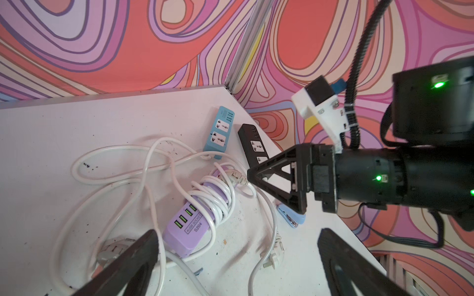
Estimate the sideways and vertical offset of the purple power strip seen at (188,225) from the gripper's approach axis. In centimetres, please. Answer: left 7.0, down 11.2
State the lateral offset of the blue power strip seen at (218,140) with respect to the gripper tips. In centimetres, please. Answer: left 4.9
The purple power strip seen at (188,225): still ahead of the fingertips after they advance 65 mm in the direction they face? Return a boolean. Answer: true
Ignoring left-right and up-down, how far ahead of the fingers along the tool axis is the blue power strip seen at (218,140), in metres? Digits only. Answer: 0.315
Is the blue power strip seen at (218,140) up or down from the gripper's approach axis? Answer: down
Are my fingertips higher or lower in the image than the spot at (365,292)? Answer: higher
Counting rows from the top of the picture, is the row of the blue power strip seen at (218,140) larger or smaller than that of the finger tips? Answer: smaller
